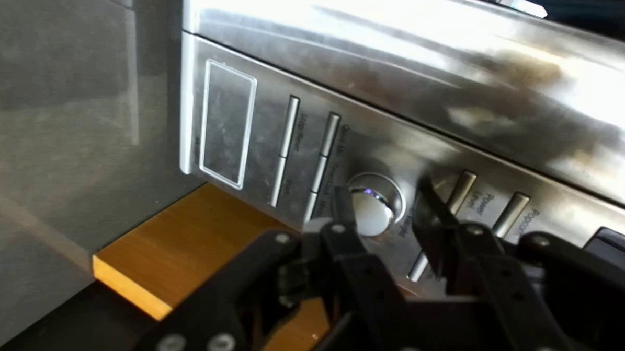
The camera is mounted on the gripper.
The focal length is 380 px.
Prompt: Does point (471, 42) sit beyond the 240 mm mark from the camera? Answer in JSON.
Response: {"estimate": false}

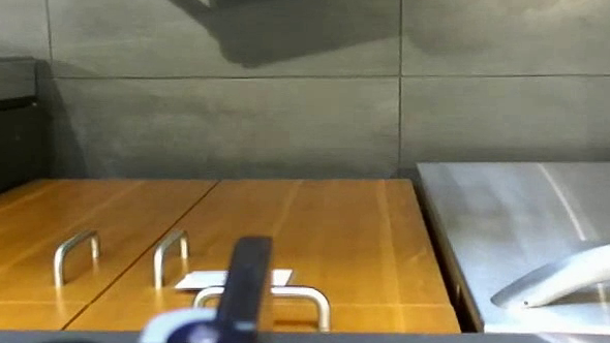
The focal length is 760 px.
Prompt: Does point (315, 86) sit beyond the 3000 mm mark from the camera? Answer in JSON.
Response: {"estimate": false}

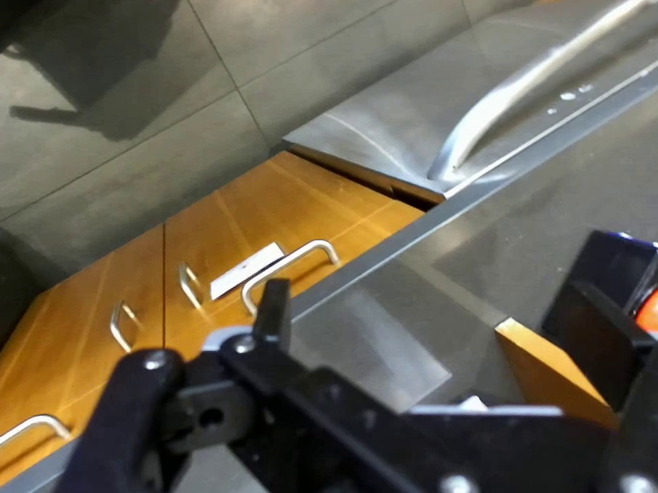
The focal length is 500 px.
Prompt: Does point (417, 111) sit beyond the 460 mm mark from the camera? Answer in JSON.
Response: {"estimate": true}

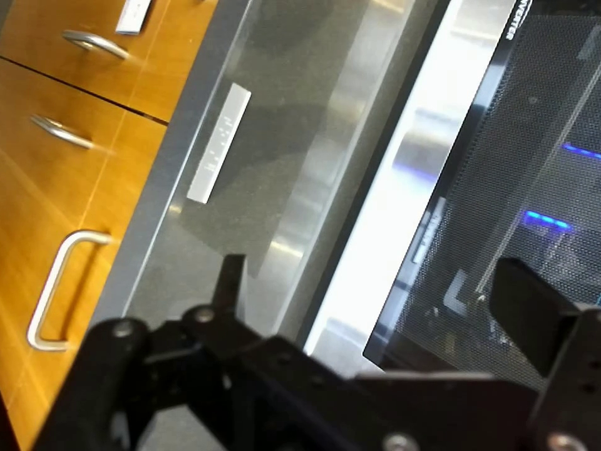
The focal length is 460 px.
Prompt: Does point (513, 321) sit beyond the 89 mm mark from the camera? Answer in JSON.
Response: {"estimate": true}

